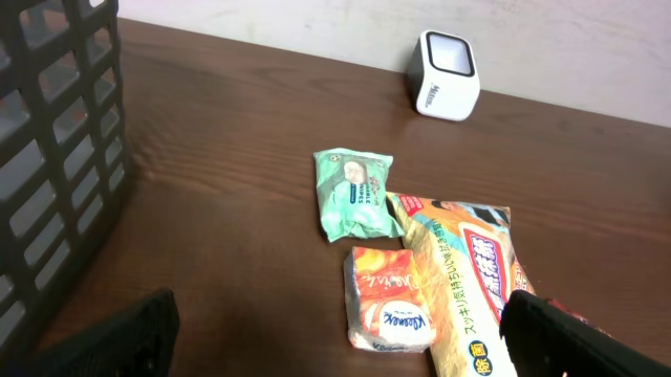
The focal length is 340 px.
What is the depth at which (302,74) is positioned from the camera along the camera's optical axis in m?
0.506

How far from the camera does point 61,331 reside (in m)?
0.198

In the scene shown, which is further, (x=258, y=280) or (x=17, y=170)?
(x=258, y=280)

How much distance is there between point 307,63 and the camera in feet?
1.765

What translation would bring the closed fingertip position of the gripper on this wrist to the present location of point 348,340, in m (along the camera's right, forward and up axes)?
(0.008, 0.141, -0.072)

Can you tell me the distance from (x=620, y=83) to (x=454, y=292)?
0.660 meters

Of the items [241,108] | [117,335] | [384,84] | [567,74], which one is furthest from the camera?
[567,74]

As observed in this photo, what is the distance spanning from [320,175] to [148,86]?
23.8 centimetres

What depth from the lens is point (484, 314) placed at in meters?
0.218

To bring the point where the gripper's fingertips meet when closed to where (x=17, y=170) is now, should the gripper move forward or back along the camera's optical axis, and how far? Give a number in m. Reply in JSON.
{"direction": "forward", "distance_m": 0.045}

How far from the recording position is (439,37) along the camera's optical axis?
50.9 centimetres

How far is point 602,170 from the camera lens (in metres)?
0.521

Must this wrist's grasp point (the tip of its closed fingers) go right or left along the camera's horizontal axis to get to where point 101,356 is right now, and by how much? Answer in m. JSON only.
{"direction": "left", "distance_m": 0.045}

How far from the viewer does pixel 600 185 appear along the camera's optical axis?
19.06 inches

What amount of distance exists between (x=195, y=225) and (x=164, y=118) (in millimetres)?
152

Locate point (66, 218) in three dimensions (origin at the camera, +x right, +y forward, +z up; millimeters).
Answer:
(-147, 182, -16)

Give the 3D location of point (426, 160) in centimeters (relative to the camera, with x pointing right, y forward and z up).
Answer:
(10.9, 42.1, 3.5)

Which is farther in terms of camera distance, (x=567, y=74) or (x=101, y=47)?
(x=567, y=74)

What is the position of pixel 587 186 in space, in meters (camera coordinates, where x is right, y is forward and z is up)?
(0.350, 0.472, 0.003)

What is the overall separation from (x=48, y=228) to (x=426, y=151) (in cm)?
37.8

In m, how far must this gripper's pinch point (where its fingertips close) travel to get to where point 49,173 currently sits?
0.150

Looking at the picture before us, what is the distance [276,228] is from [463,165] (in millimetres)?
264

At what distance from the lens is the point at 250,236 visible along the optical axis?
279mm

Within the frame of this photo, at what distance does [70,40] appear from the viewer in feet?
0.483

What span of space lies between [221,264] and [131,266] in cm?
6.0

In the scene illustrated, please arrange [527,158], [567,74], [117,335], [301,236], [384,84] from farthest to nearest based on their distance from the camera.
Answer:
1. [567,74]
2. [384,84]
3. [527,158]
4. [301,236]
5. [117,335]
